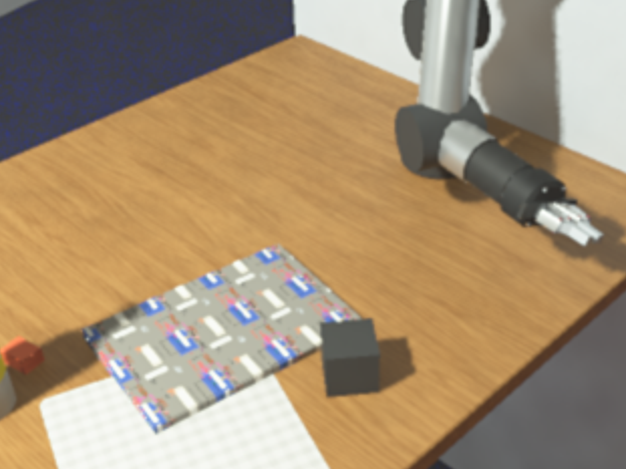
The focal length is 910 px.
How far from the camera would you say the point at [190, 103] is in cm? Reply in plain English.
It's about 134.9 centimeters away.
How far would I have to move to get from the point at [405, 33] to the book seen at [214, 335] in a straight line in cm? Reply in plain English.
I get 44.1 centimeters.
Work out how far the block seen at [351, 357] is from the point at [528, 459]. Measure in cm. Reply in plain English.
Somewhere around 87.0 centimeters.
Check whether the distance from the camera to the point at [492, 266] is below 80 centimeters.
no
